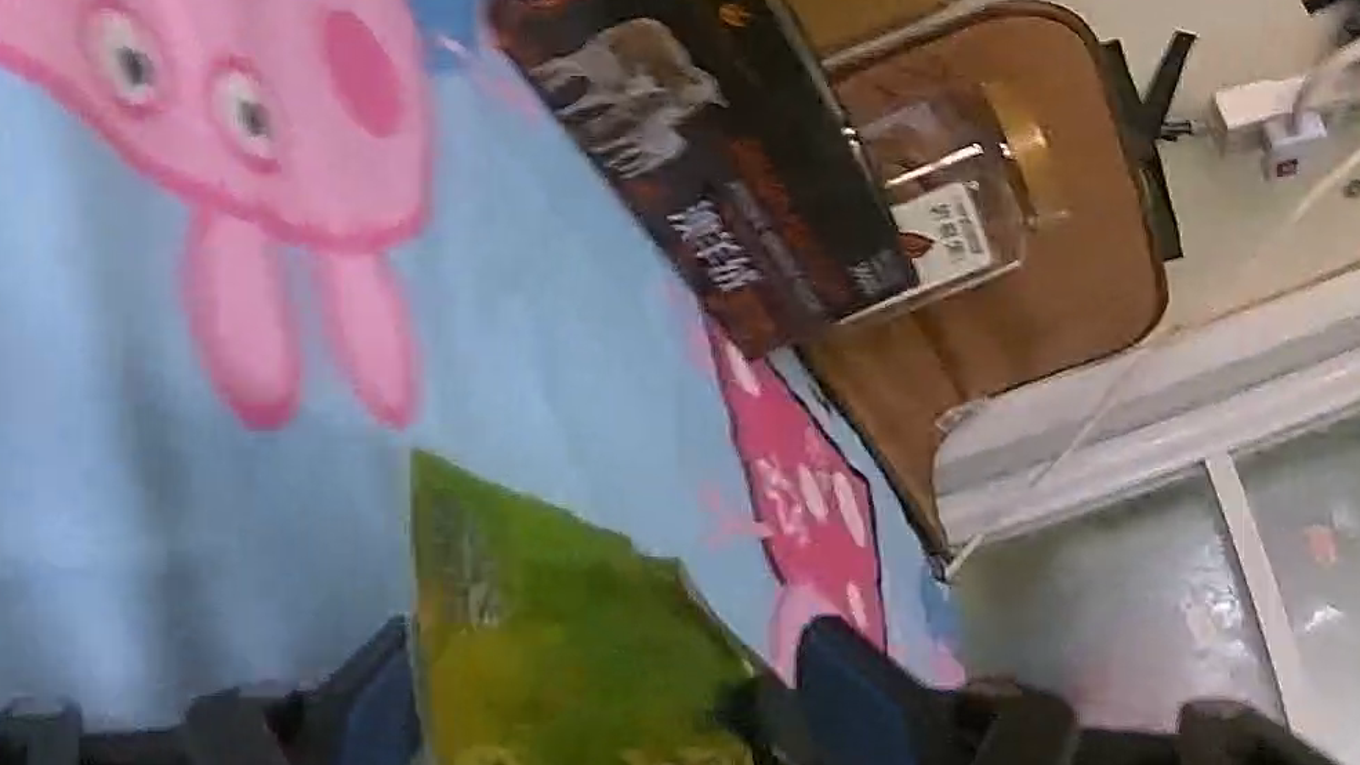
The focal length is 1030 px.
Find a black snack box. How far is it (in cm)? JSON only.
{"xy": [651, 28], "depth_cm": 31.5}
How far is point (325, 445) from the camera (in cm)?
17.4
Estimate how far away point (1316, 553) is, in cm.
66.0
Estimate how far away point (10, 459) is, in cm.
11.4
